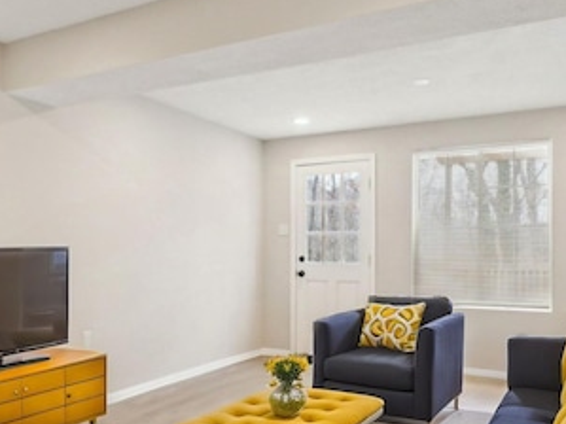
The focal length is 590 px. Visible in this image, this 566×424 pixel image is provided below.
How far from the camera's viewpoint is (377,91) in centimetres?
492

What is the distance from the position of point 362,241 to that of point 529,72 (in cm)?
244

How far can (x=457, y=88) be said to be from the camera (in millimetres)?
4816

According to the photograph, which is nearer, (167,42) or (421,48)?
(167,42)

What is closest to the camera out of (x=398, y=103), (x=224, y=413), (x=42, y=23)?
(x=224, y=413)

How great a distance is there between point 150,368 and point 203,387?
1.61 ft

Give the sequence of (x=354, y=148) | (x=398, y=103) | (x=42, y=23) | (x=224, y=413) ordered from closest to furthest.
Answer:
1. (x=224, y=413)
2. (x=42, y=23)
3. (x=398, y=103)
4. (x=354, y=148)

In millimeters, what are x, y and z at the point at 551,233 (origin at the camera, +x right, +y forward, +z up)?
(2436, 5411, -217)

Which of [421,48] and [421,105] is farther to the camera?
[421,105]

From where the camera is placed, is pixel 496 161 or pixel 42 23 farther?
pixel 496 161

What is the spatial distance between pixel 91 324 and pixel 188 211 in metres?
1.56

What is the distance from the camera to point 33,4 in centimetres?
331

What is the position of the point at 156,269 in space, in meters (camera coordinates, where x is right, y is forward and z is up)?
(-1.11, 5.11, -0.52)

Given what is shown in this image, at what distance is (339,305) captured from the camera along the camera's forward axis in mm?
6333

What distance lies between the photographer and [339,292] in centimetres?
635

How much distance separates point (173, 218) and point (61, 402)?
2206 millimetres

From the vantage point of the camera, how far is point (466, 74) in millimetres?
4480

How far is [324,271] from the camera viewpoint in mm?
6453

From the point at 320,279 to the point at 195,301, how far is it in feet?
5.02

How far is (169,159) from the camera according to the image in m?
5.35

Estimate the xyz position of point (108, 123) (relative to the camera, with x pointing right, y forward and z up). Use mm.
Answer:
(-1380, 4720, 678)

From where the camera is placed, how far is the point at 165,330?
16.9 feet

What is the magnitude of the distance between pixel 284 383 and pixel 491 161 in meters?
3.76
